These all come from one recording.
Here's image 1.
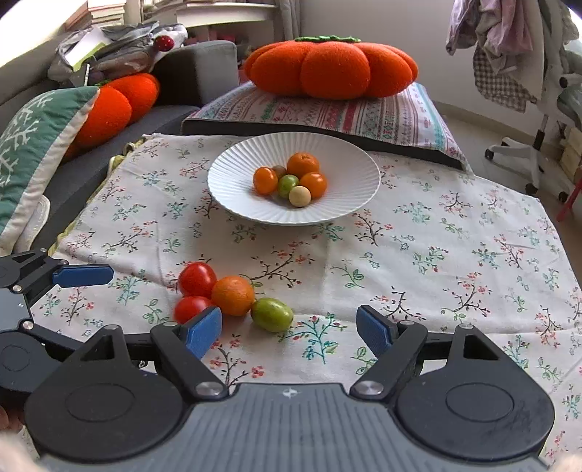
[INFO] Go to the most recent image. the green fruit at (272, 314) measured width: 0.035 m
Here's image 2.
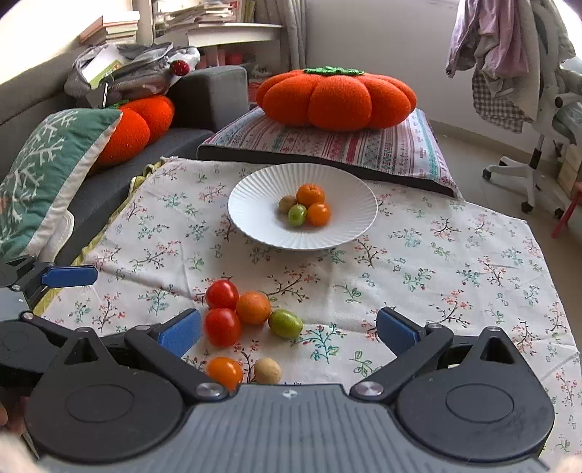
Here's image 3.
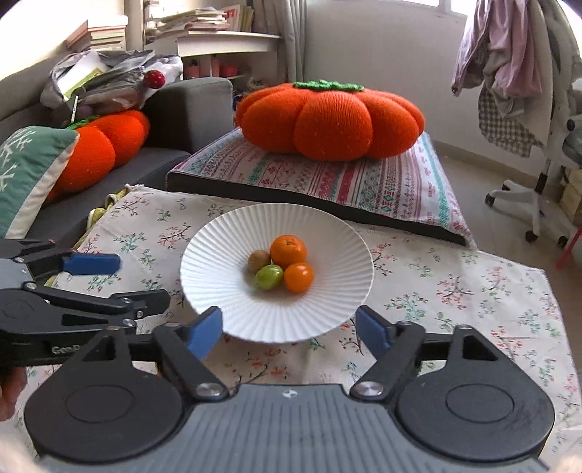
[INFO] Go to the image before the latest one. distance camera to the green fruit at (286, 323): 0.258 m
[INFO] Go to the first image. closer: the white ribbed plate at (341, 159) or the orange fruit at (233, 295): the orange fruit
